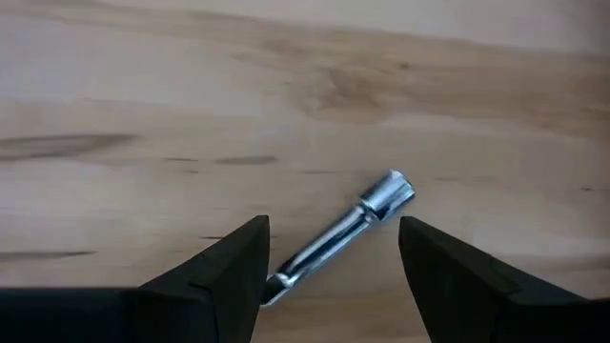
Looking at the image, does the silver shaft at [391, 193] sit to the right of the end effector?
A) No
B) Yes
B
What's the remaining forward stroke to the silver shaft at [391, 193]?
0.014 m
